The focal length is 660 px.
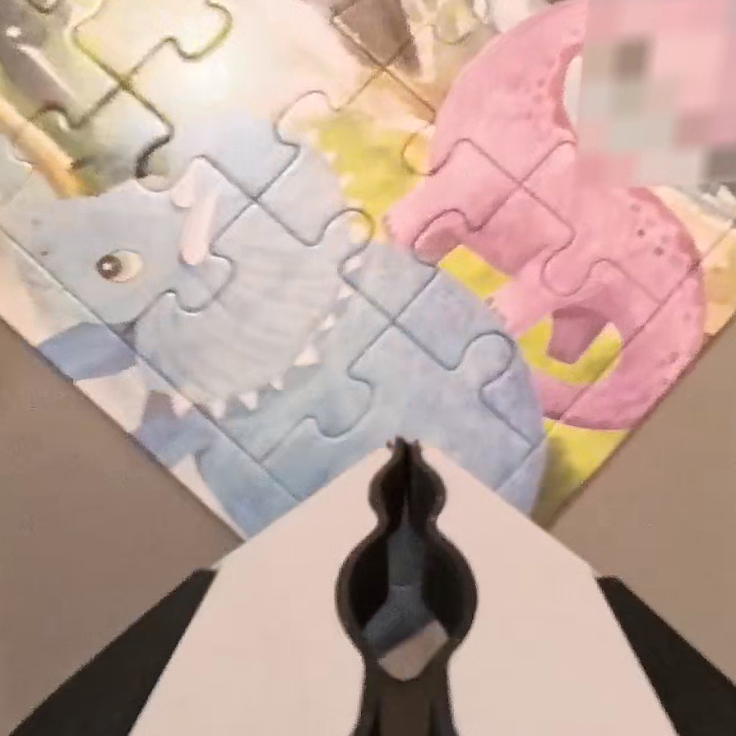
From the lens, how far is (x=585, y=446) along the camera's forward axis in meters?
0.15

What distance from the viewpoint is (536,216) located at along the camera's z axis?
0.567ft

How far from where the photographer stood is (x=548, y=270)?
0.554 feet

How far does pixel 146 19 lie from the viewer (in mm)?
193

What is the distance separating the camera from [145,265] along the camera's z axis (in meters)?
0.17

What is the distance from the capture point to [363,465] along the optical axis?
0.394 ft

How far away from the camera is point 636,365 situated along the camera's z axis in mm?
160

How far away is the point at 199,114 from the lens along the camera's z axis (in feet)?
0.61

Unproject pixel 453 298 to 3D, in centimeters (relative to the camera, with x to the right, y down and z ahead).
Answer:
(2.2, -1.5, 16.7)

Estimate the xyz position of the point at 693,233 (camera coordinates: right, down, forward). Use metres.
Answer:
(0.081, -0.031, 0.169)

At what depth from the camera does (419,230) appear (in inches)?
6.81
